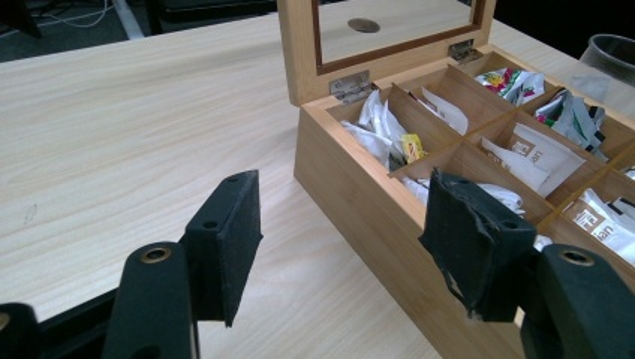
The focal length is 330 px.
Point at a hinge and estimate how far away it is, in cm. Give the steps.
Pixel: (351, 89)
Endpoints: (348, 77), (355, 100)
Apparent span = sqrt((355 - 348)^2 + (100 - 77)^2) = 24 px
True span: about 1.8 cm
Distance from the camera = focal length * true span / apparent span = 330 * 1.8 / 24 = 24.8 cm
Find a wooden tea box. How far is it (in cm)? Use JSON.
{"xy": [342, 62], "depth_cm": 23.4}
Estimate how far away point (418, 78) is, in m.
0.265
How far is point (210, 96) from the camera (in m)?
0.335
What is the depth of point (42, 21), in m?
1.530
